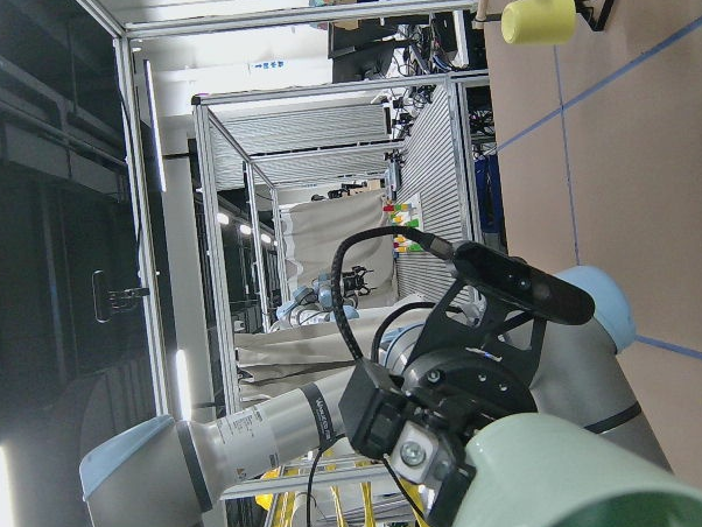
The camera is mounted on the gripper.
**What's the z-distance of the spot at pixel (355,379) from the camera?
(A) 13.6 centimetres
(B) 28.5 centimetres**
B

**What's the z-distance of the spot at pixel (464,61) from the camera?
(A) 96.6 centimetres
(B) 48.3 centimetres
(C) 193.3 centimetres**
C

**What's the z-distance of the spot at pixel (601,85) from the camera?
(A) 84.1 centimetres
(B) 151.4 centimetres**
A

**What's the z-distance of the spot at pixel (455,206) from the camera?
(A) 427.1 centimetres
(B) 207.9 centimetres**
B

